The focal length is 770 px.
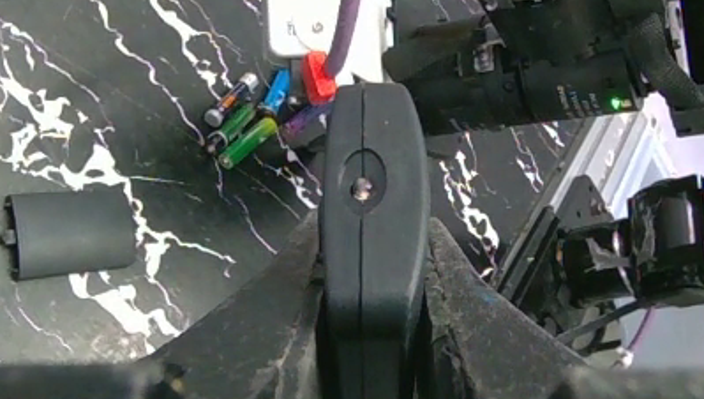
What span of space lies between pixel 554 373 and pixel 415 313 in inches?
1.02

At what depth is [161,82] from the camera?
0.41 meters

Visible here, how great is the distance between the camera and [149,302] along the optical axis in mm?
383

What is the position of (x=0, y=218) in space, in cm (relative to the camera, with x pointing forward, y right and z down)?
(34.3, -15.4, 0.7)

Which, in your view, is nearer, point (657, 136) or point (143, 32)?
point (143, 32)

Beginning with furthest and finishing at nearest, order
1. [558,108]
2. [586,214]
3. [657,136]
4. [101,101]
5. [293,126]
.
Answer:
[657,136] > [586,214] > [293,126] > [101,101] > [558,108]

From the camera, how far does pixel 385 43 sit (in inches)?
14.57

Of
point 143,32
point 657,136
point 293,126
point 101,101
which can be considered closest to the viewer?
point 101,101

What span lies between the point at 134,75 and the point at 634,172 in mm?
562

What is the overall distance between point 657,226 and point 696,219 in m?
0.03

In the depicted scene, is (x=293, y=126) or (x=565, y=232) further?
(x=565, y=232)

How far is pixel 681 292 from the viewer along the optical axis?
54.6 cm

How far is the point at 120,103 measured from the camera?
1.296 feet

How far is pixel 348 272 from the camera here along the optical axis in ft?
0.31

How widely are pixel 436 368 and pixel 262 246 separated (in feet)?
1.17

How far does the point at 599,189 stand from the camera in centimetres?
72.4

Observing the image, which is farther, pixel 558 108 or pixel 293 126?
pixel 293 126

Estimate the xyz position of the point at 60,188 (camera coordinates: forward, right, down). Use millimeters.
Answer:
(365, -136, -6)

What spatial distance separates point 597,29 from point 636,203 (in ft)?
1.02

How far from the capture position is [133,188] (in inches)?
15.37

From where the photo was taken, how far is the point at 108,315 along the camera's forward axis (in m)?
0.37

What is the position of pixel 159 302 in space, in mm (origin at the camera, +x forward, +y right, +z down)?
(387, -94, 50)

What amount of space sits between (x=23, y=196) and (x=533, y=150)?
440 millimetres
